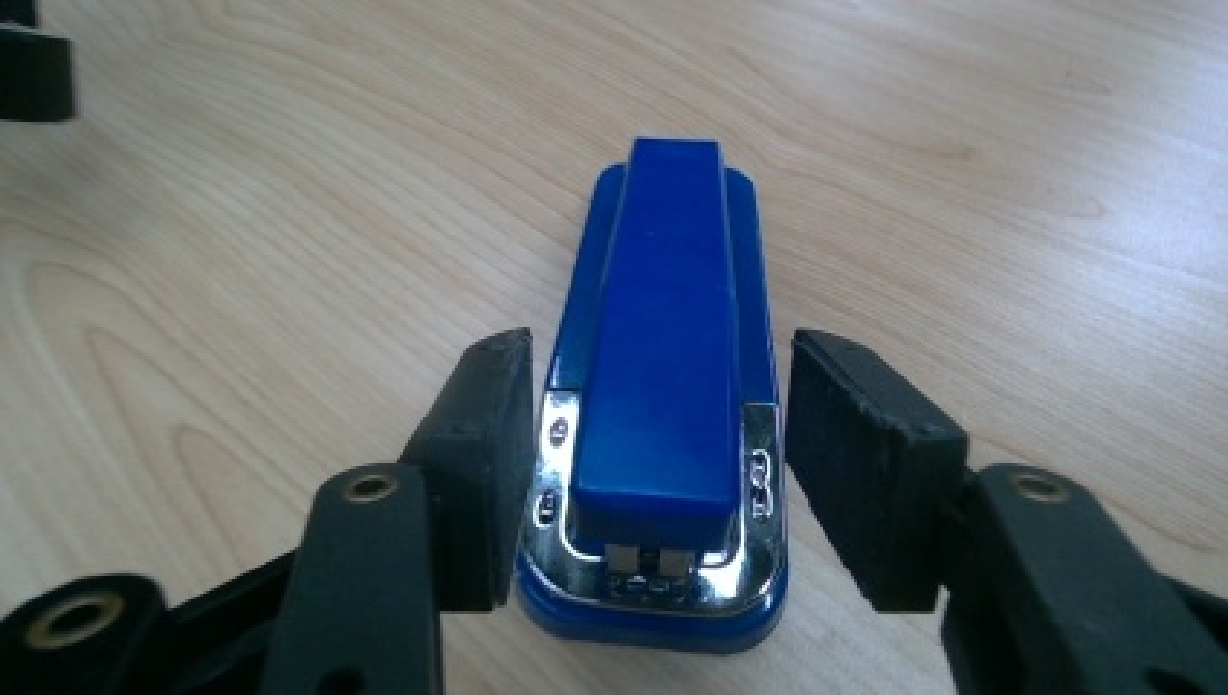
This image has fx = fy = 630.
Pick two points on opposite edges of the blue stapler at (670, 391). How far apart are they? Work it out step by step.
True span ~ 11.9 cm
Edges: (645, 645), (696, 143)
Span in the image = sqrt((696 - 645)**2 + (645 - 143)**2) = 505 px
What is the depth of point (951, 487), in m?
0.072
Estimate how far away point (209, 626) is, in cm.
6.1
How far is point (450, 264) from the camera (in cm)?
18.8
